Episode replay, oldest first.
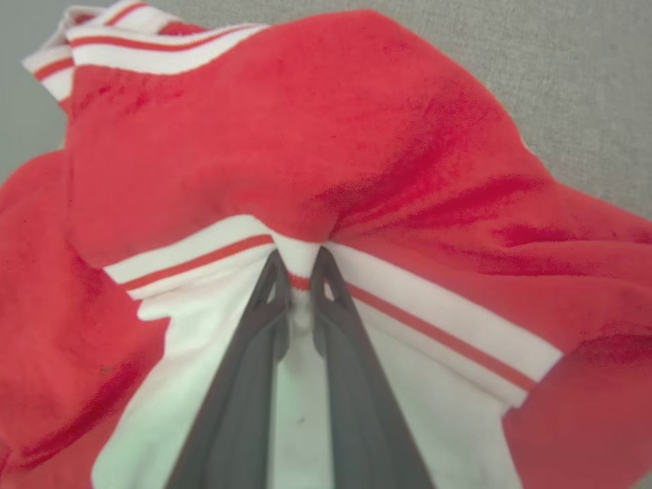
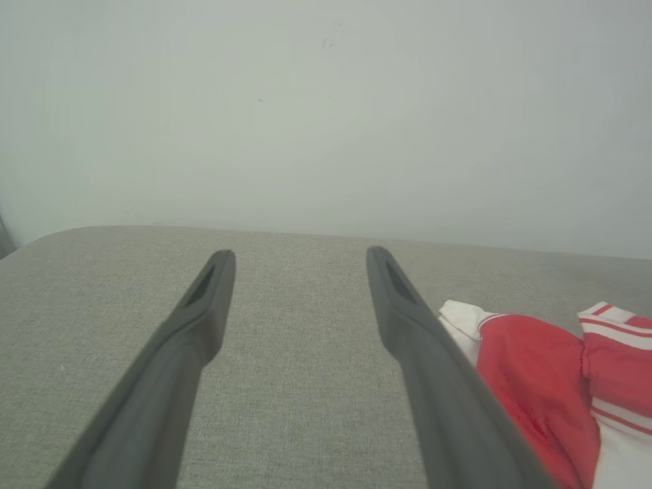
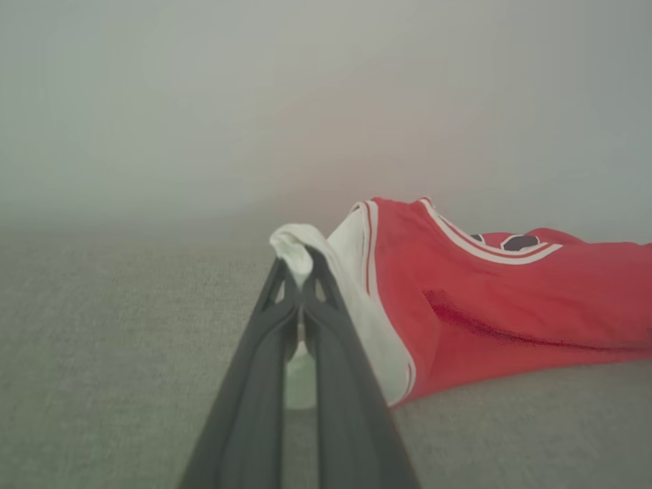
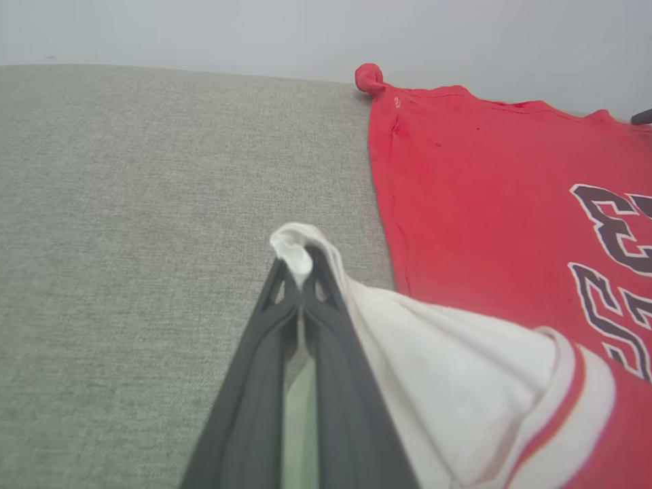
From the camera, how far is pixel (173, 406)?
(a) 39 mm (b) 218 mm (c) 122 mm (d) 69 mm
c

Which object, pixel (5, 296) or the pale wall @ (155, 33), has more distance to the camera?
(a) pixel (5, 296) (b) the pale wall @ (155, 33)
b

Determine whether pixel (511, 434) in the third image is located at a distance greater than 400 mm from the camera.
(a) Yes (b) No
b

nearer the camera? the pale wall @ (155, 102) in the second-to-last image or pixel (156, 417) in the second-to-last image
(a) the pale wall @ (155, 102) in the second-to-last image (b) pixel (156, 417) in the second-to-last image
b

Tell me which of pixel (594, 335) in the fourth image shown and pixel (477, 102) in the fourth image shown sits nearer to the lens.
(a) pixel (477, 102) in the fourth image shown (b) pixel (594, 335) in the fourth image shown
b

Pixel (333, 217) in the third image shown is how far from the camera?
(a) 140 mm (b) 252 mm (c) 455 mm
c

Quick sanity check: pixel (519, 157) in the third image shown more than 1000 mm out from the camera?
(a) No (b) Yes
a

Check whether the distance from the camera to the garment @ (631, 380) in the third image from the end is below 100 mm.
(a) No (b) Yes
a

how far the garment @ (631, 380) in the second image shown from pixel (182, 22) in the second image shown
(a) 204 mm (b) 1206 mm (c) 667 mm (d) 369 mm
c

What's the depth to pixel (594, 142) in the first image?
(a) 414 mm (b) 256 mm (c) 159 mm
c

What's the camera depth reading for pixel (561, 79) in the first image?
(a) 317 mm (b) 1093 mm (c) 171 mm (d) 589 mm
c

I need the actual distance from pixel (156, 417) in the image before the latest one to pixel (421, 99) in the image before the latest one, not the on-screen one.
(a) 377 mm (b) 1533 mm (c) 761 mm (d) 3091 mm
a

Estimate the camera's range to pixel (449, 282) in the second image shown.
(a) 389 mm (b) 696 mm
a

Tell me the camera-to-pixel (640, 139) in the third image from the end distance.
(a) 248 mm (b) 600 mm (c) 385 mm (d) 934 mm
b

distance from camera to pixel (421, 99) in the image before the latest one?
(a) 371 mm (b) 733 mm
a

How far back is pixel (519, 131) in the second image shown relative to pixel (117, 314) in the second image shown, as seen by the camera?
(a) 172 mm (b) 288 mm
b

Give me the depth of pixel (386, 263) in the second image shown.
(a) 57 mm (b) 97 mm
b

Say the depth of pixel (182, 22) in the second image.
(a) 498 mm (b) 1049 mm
a

